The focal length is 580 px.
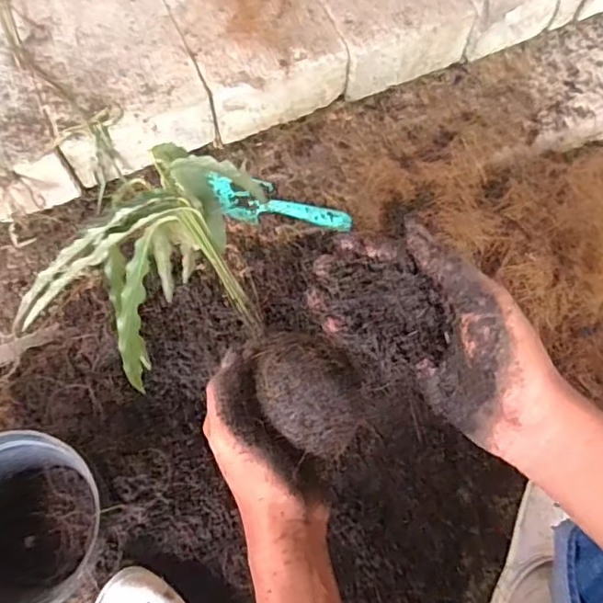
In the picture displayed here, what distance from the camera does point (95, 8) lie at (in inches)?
32.48

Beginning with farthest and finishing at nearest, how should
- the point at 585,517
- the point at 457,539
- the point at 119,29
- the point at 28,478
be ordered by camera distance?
the point at 119,29, the point at 457,539, the point at 28,478, the point at 585,517

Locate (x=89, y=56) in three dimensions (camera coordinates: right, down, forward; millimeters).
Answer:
(-289, -334, 791)

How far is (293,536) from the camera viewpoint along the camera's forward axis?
350mm

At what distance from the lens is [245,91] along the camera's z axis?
0.774m

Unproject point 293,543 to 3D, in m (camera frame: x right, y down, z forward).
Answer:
(-0.005, 0.146, 0.349)

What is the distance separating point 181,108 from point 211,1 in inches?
7.25

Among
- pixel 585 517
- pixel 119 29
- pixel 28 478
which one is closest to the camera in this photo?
pixel 585 517

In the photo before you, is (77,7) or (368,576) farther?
(77,7)

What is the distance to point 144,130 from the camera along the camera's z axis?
765mm

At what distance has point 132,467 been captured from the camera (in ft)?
2.229

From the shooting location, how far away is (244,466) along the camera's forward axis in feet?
1.146

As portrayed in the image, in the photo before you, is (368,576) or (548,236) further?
(548,236)

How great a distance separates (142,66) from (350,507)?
0.641 meters

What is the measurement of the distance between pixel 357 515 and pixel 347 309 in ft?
1.468

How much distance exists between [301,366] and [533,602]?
46.5cm

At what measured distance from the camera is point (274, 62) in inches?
30.74

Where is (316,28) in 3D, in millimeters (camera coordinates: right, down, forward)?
(21, -379, 806)

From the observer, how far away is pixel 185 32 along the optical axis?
2.631 ft

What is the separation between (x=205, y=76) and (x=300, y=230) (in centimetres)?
23.9

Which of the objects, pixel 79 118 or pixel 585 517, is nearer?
pixel 585 517

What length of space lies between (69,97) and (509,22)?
0.636 m

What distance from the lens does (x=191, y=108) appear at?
2.527 ft
